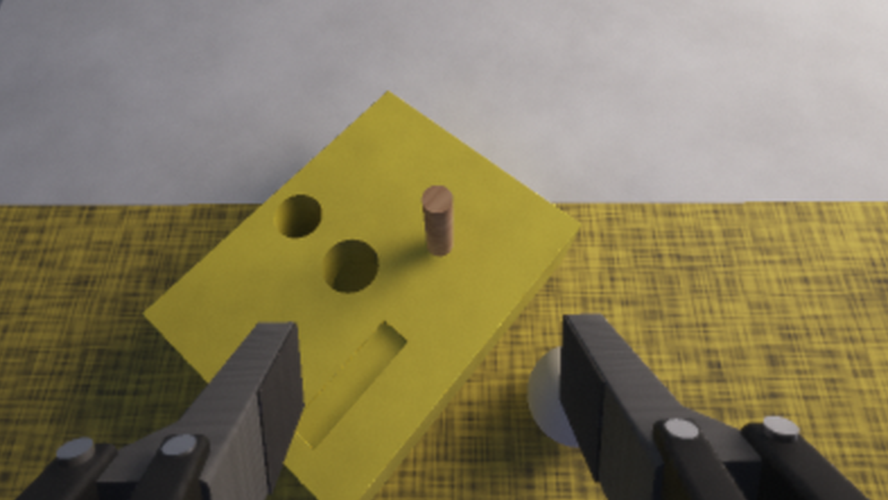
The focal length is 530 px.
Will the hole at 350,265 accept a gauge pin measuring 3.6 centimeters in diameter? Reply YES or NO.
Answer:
NO.
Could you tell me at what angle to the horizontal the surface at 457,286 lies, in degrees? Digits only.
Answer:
0
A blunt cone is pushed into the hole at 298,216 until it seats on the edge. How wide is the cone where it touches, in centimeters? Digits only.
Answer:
2.2
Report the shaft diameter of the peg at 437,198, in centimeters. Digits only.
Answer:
1.2
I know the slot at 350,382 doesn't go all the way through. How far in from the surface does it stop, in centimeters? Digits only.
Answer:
0.3
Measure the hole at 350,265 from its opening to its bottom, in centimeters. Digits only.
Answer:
2.6
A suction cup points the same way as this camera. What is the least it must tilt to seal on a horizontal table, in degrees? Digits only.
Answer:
22
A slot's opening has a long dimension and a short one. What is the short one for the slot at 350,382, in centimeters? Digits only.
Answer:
1.4
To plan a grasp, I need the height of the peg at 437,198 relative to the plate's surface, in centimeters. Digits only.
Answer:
4.4
